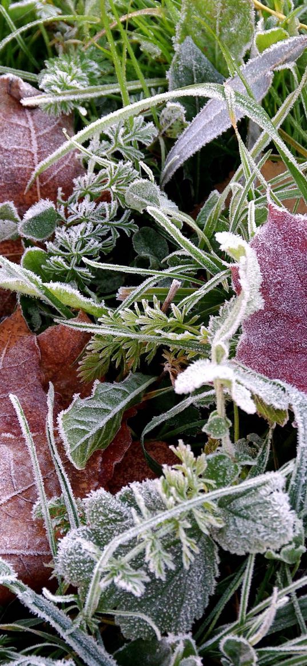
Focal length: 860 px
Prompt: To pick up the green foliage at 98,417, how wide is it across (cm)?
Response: ~1.7 cm

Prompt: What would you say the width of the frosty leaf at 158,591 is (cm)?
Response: ~4.3 cm

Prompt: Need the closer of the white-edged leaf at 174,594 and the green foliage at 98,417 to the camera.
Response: The white-edged leaf

